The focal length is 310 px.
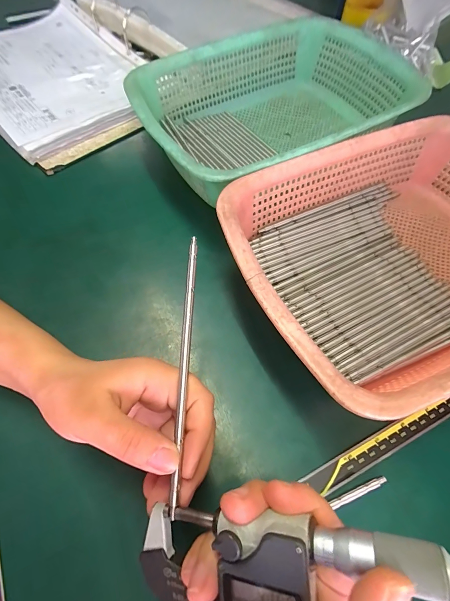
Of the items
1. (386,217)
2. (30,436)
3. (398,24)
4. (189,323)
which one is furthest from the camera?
(398,24)

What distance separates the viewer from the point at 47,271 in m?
0.305

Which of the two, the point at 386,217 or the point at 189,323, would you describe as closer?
the point at 189,323

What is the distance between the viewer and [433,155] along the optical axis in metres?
0.329

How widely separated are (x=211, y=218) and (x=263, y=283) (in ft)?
0.492

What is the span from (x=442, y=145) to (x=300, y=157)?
162 millimetres

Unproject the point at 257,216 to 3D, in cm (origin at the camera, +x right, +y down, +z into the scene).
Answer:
(3.1, -8.2, 30.1)

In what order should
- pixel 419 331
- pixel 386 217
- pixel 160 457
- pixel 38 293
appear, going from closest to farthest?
pixel 160 457 < pixel 419 331 < pixel 38 293 < pixel 386 217

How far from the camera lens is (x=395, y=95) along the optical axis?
359mm

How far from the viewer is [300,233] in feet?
1.028

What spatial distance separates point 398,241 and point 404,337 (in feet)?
0.369

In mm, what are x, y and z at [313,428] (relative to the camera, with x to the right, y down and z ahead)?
(70, 101, 242)

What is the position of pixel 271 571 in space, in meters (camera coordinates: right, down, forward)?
(0.020, 0.115, 0.131)

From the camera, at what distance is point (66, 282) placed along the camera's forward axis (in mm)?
302

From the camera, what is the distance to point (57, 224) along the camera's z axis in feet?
1.097

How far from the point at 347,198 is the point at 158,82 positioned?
0.870 feet

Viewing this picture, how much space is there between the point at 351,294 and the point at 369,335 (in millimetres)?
42

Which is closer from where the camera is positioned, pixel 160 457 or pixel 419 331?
pixel 160 457

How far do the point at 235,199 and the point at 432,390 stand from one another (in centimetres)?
19.6

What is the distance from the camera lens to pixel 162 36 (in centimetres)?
46.3

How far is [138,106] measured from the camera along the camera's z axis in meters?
0.312

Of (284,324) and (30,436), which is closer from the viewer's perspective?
(284,324)

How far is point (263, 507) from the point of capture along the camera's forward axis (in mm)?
147
